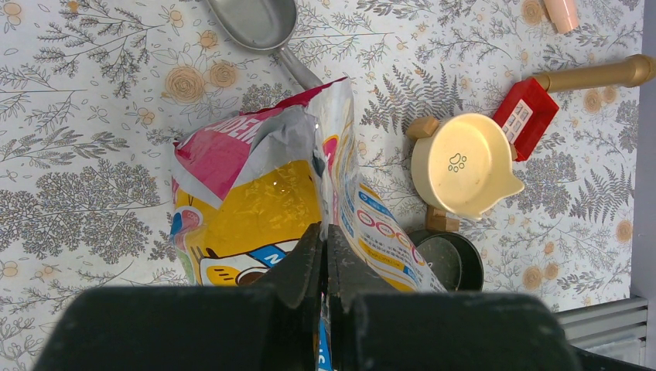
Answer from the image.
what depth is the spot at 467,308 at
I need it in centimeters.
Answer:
3.3cm
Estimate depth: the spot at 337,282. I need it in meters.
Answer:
0.082m
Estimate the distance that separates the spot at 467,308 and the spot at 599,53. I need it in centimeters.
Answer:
70.0cm
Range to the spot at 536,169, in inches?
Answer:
20.1in
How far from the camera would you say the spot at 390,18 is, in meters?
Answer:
0.421m
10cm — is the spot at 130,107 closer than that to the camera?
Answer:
no
